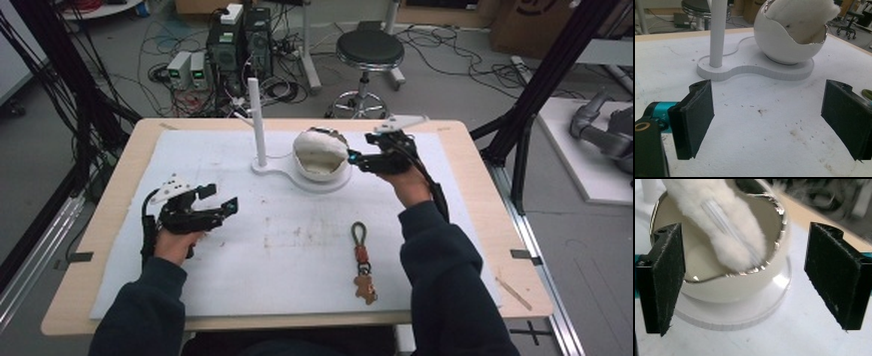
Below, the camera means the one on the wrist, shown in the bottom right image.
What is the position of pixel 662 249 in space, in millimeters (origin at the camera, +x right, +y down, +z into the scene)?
(-32, -6, 80)

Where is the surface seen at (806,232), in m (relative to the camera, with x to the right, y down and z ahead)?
(0.078, -0.053, 0.360)

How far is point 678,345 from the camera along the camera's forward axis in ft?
0.739

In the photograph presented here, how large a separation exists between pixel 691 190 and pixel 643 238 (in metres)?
0.171

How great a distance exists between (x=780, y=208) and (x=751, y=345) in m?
0.137

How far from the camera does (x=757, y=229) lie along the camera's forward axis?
0.591 ft

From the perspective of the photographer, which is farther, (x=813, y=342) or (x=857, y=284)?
(x=813, y=342)

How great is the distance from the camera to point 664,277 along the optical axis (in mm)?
78

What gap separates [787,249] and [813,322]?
10.4cm

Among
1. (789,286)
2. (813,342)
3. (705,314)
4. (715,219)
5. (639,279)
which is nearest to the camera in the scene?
(639,279)

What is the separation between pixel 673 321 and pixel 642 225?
14.8cm

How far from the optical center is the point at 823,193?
160.9cm

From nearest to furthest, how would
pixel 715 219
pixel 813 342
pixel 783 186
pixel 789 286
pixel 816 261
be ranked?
pixel 816 261 → pixel 715 219 → pixel 813 342 → pixel 789 286 → pixel 783 186

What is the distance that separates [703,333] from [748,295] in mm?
68

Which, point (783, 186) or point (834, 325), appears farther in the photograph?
point (783, 186)

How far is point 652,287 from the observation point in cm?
7.1

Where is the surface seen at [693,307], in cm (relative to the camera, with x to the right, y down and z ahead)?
(-6.2, 4.1, 23.7)

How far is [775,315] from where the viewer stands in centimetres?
26.7

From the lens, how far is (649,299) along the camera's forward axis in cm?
7.2

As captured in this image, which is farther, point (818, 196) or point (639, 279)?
point (818, 196)

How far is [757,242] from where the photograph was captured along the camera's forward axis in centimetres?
17.9

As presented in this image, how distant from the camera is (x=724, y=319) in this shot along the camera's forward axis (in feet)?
0.778

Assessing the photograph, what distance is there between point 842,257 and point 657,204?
0.188 meters
